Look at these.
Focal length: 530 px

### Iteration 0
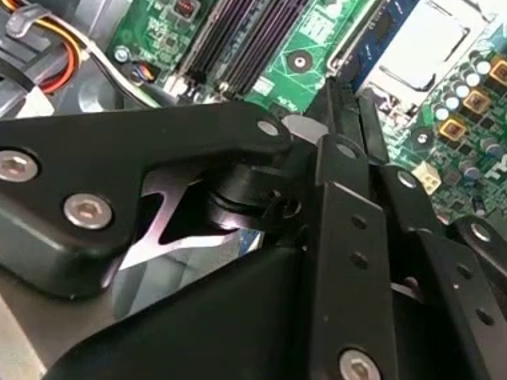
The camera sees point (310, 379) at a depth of 6.2 centimetres.
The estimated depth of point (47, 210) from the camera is 7.3 centimetres.

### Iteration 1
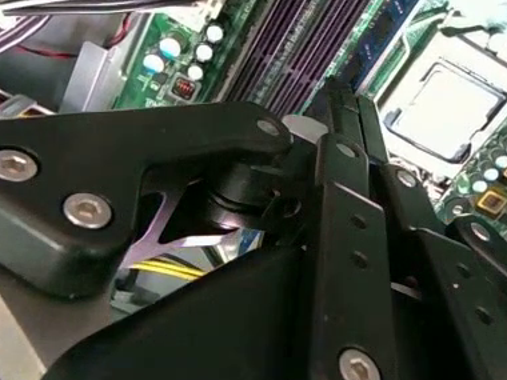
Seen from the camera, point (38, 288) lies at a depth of 7.4 centimetres.

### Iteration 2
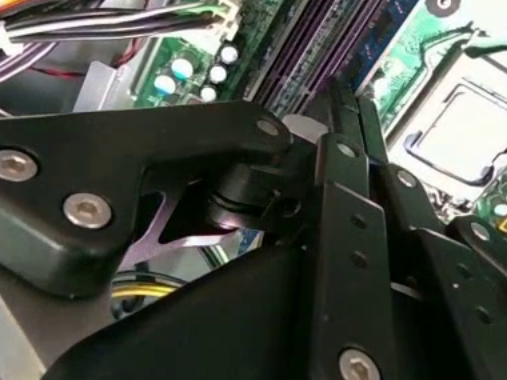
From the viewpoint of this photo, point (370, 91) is 19.7 centimetres away.
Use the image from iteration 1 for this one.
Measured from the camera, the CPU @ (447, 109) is 20.5 centimetres away.
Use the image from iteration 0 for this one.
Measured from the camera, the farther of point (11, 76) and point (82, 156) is point (11, 76).
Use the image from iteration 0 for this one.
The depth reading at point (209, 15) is 23.7 centimetres.
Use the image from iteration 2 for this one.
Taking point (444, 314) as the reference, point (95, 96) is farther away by 13.6 centimetres.
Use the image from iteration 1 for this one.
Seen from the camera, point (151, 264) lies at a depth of 24.0 centimetres.
